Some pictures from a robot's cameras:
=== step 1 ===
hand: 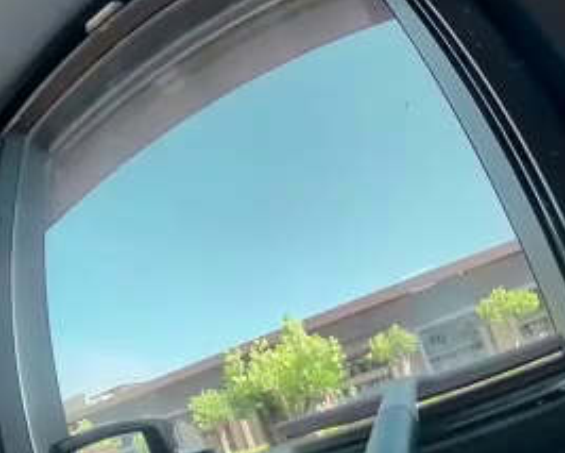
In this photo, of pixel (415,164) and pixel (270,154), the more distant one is pixel (270,154).
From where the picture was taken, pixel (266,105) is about 45 cm away.
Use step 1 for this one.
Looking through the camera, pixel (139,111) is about 59 cm away.
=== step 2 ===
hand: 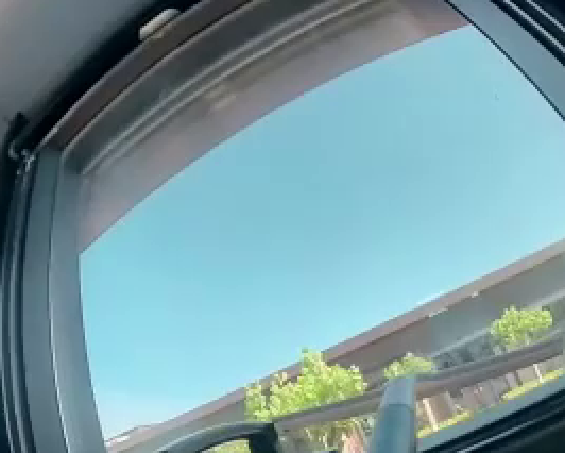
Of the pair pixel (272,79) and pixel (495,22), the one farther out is pixel (272,79).
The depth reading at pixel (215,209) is 47 cm.
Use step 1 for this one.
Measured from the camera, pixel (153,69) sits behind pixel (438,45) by 36 cm.
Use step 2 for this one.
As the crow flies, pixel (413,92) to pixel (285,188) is 20 cm.
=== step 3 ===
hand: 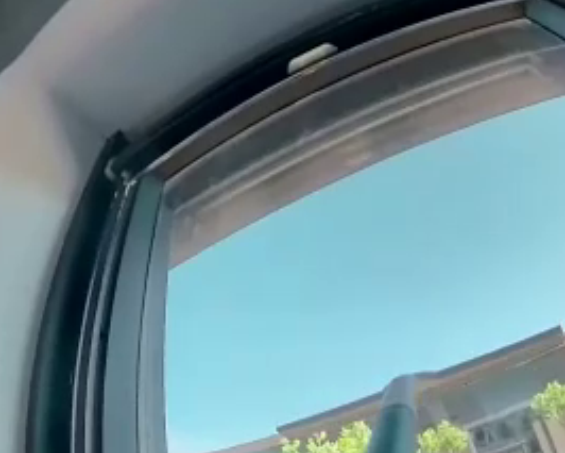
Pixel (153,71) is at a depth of 63 cm.
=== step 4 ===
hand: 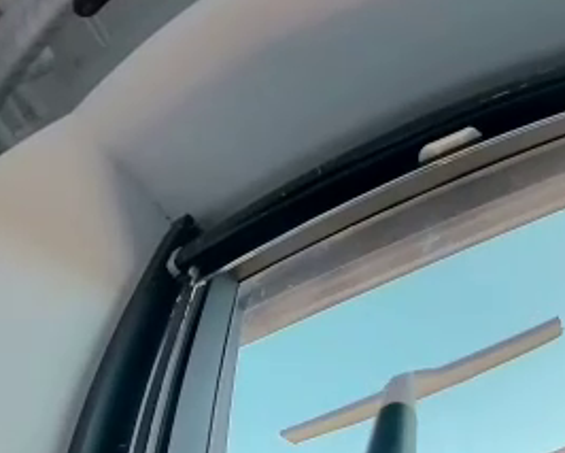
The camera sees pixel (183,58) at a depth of 47 cm.
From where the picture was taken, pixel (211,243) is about 46 cm away.
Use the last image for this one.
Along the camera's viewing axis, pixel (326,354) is 36 cm out.
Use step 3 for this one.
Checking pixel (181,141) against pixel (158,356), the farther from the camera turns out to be pixel (181,141).
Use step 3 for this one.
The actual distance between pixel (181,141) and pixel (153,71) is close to 18 cm.
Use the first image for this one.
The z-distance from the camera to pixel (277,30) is 50 cm.
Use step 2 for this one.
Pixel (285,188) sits 43 cm from the camera.
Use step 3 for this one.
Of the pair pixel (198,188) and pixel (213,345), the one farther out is pixel (198,188).
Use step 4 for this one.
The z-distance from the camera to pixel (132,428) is 27 cm.
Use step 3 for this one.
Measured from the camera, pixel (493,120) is 38 cm away.
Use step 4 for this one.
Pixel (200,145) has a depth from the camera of 53 cm.
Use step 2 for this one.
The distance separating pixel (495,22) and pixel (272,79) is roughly 32 cm.
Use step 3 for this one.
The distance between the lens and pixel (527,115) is 35 cm.
